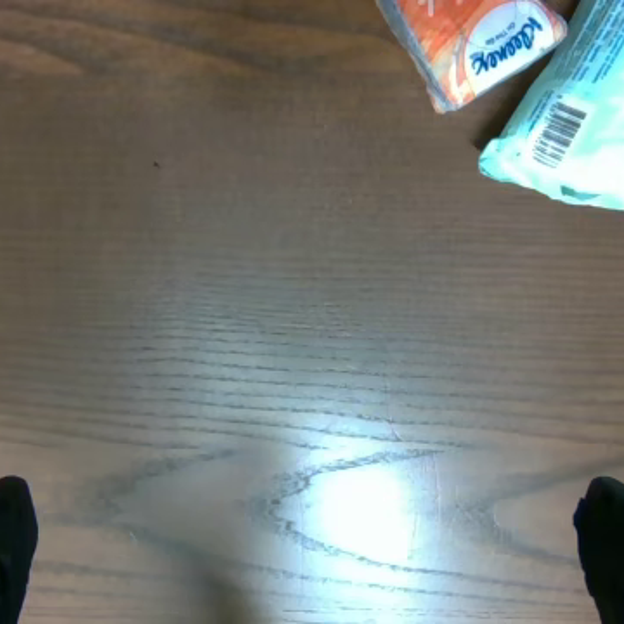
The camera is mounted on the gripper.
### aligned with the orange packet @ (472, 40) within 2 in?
no

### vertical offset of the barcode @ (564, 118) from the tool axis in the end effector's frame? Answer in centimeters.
up 4.5 cm

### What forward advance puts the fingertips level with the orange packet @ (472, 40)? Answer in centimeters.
16.0 cm

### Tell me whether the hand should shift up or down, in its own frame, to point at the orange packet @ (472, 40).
up

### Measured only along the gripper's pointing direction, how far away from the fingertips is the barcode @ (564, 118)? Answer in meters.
0.156 m

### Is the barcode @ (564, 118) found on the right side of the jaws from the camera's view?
yes

